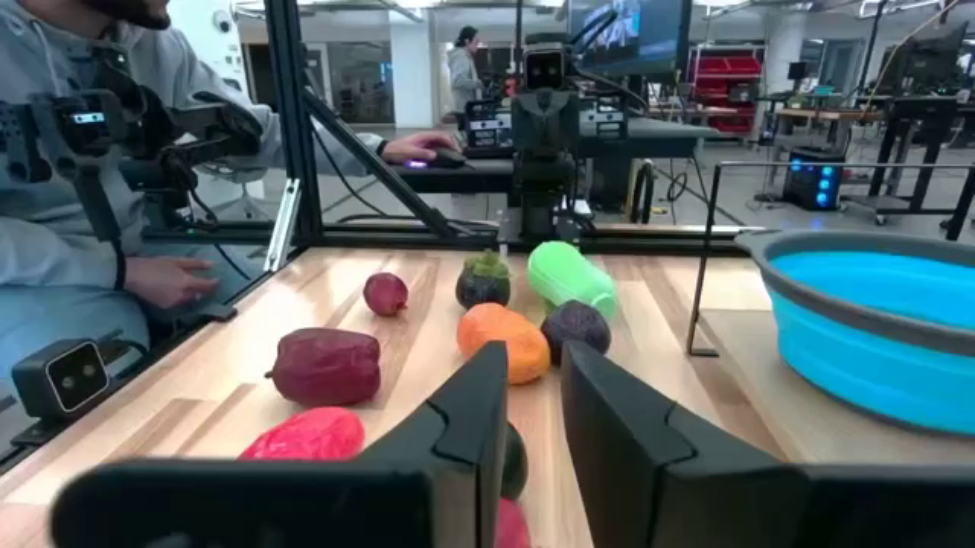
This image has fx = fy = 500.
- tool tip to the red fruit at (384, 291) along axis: 39.9 cm
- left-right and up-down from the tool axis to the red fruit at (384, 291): left by 12.3 cm / down by 14.7 cm
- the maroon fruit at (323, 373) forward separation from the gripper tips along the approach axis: 22.6 cm
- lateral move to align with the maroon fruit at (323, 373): left by 13.4 cm
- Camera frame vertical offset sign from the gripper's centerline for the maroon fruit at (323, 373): down
